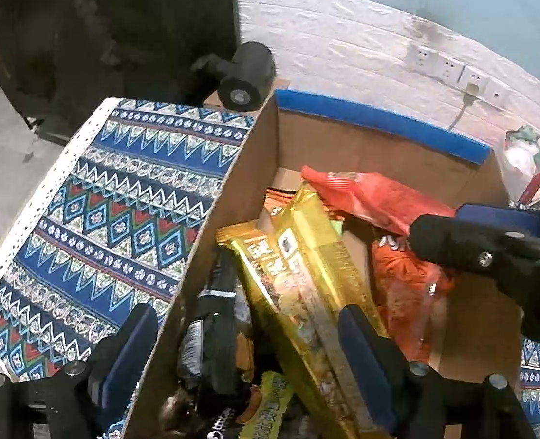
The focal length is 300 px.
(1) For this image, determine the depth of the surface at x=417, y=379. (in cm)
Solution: Approx. 6.8 cm
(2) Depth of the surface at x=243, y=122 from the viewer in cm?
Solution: Approx. 38.5 cm
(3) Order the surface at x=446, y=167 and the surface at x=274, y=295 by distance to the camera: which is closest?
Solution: The surface at x=274, y=295
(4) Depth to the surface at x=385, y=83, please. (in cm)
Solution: Approx. 79.5 cm
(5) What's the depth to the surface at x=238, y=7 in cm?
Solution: Approx. 73.4 cm
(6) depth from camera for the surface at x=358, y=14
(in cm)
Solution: Approx. 64.7 cm
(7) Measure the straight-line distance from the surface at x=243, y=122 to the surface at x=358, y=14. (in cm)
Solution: Approx. 57.2 cm
